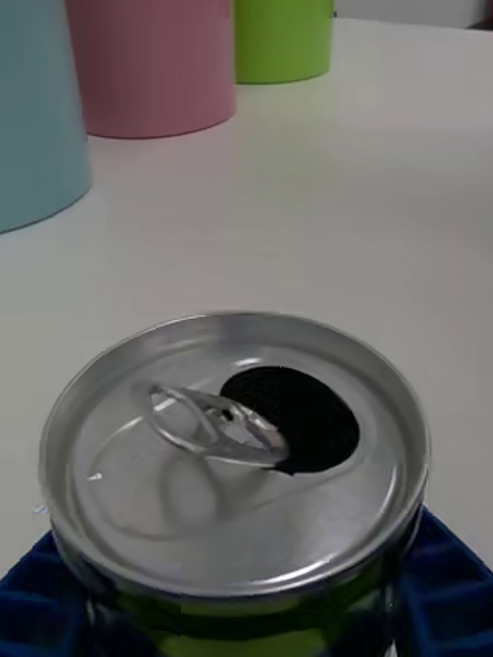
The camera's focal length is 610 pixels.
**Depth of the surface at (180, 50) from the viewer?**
0.460 meters

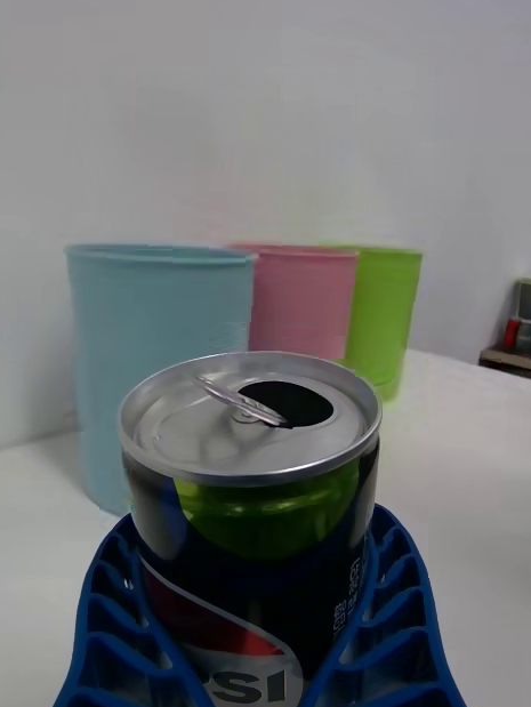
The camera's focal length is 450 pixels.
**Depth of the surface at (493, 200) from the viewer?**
1.154 meters

